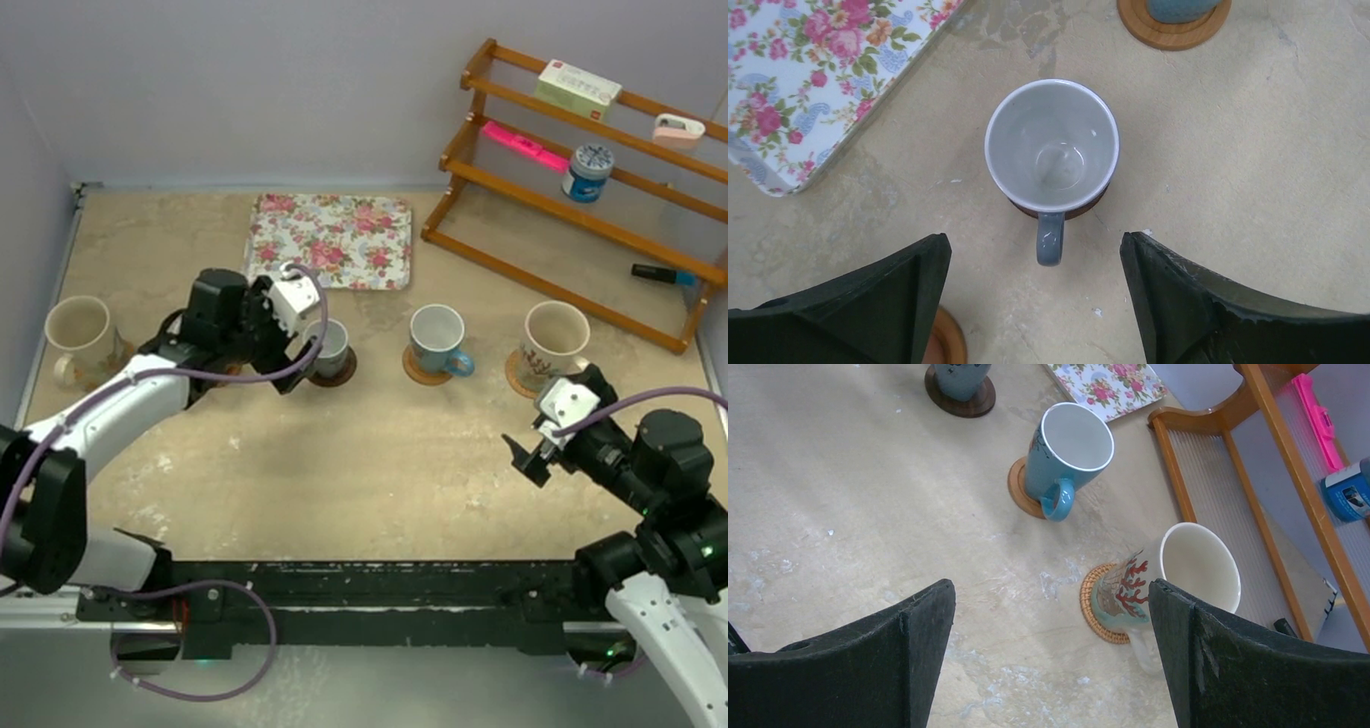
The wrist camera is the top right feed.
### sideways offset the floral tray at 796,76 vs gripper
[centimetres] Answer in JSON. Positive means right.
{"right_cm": -22}

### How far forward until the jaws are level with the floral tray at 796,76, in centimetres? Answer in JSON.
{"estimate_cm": 18}

